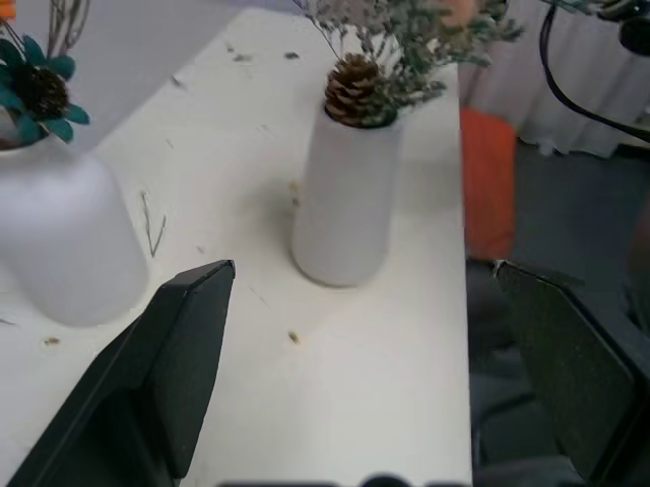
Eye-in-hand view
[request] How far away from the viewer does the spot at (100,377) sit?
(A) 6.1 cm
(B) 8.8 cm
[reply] (A) 6.1 cm
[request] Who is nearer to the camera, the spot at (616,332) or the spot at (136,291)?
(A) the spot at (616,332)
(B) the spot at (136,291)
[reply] (A) the spot at (616,332)
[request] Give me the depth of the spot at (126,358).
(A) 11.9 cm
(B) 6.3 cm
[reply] (B) 6.3 cm
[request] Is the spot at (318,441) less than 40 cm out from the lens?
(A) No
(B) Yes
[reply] (B) Yes
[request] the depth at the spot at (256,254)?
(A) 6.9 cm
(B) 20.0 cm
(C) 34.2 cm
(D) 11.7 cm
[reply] (C) 34.2 cm
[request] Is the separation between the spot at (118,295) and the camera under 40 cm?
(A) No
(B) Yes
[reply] (B) Yes
